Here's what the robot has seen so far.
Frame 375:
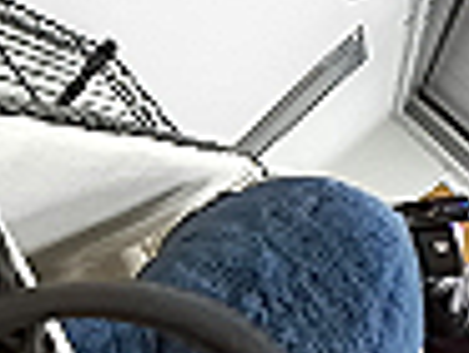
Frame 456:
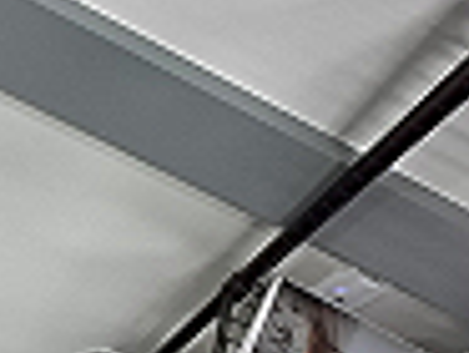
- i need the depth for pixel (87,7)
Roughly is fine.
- ~0.4 m
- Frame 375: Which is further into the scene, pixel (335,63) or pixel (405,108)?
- pixel (405,108)
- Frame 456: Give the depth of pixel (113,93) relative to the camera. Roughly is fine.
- ~0.5 m
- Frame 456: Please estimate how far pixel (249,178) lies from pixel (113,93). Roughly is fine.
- ~0.2 m
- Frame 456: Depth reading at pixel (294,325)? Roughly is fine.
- ~0.6 m
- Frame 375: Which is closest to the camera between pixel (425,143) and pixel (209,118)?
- pixel (209,118)
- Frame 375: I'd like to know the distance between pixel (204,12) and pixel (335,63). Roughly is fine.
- ~1.1 m
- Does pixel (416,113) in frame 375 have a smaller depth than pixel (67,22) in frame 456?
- no
